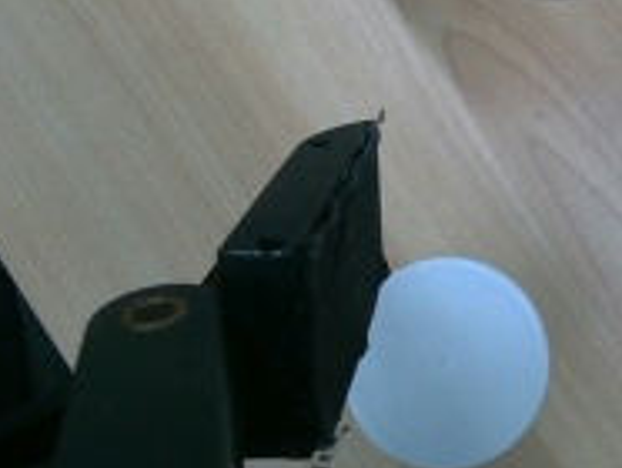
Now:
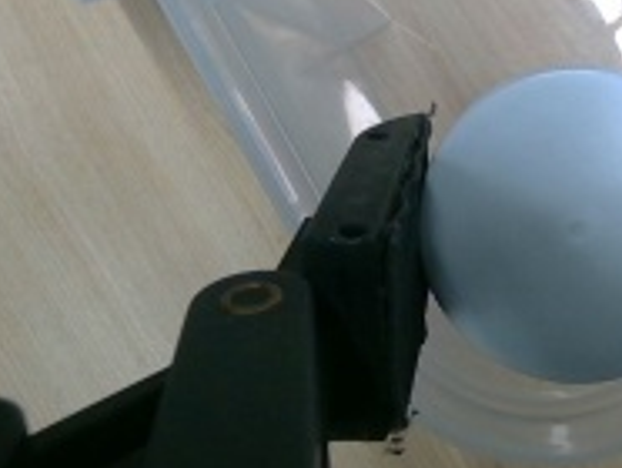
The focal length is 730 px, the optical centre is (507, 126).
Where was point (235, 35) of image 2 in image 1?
out of view
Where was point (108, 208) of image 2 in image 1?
out of view
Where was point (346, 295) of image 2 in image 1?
on the gripper
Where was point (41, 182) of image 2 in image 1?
out of view
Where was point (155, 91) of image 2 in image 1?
out of view
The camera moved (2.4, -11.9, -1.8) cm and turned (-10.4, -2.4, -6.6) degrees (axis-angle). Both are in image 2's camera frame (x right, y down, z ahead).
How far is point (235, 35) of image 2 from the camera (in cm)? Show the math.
In image 1: out of view, so can't triangulate
Depth ≈ 12.7 cm
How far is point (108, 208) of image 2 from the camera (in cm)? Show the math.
In image 1: out of view, so can't triangulate
Depth ≈ 21.7 cm
